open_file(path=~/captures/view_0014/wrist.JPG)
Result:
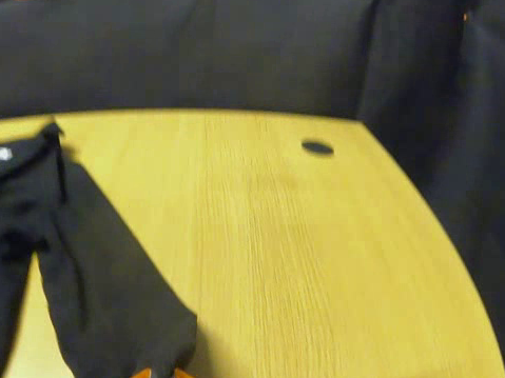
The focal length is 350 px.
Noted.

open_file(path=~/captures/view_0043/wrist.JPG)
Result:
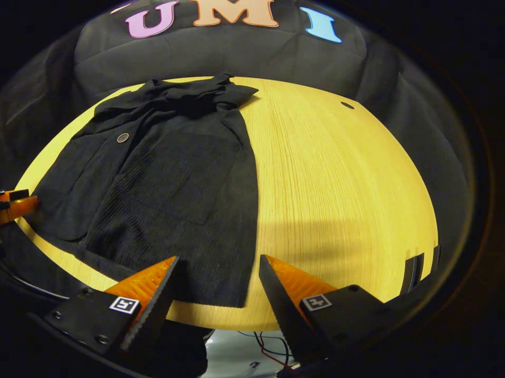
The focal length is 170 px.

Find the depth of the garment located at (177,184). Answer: ~0.179 m.
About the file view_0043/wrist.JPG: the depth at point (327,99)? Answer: ~0.514 m.
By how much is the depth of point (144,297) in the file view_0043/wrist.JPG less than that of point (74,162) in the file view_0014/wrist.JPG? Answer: 0.409 m.
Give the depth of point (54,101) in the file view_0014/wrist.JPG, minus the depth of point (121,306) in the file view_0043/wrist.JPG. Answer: 0.648 m.
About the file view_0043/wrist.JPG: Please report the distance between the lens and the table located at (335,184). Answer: ~0.219 m.
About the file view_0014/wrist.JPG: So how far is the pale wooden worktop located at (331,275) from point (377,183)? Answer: ~0.254 m.
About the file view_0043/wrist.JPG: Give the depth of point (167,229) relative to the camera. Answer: ~0.143 m.
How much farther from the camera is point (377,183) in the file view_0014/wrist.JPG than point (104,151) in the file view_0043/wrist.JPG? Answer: 0.357 m.
